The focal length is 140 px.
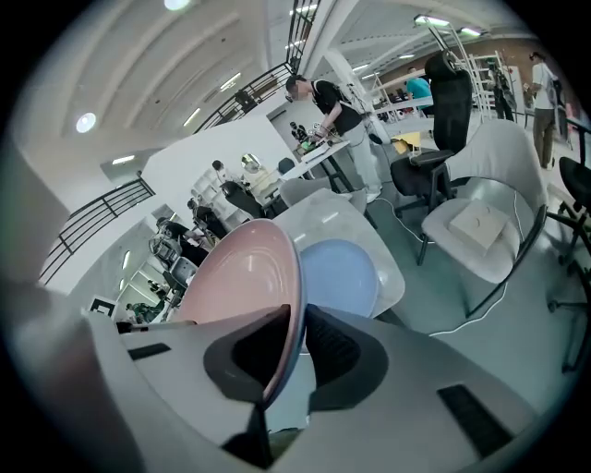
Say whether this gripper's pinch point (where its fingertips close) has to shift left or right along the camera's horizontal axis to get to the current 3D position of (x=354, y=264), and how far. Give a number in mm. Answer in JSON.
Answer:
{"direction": "right", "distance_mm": 123}

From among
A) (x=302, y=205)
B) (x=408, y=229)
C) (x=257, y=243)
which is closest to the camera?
(x=257, y=243)

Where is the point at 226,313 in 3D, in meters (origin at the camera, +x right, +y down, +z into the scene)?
(-0.095, 0.099, 0.159)

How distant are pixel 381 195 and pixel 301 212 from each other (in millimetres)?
1348

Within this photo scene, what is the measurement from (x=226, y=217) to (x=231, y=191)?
2360mm

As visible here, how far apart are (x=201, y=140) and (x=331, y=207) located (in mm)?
4194

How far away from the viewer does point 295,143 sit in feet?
16.178

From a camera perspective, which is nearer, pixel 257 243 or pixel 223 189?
pixel 257 243

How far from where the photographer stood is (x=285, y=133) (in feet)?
15.348

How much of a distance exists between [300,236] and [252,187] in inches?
133.33

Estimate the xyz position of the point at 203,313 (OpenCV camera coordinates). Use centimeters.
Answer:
(-14.3, 11.3, 17.1)

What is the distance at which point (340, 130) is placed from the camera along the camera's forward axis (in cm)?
113.1

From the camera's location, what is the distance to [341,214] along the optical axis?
0.450 metres

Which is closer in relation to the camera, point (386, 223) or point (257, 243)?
point (257, 243)

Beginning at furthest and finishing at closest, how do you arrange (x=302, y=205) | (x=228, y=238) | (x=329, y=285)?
(x=302, y=205), (x=329, y=285), (x=228, y=238)

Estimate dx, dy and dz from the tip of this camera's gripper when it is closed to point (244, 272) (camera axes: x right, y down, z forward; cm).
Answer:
(-6.4, -0.8, 6.7)

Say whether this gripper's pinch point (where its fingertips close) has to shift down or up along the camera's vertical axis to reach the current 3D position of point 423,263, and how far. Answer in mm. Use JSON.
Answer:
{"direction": "down", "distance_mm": 123}

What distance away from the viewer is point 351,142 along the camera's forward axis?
45.21 inches

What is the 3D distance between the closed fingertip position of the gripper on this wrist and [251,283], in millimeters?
72

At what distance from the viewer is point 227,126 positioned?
2711 mm

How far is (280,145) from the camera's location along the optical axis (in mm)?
3180

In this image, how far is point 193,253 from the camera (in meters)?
1.498

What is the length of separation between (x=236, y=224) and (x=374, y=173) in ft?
12.253

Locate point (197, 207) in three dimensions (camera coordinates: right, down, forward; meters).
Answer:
(-2.370, -0.729, 2.800)

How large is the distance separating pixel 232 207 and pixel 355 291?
3940mm

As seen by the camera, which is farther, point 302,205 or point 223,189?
point 223,189

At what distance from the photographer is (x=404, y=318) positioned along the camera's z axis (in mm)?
643
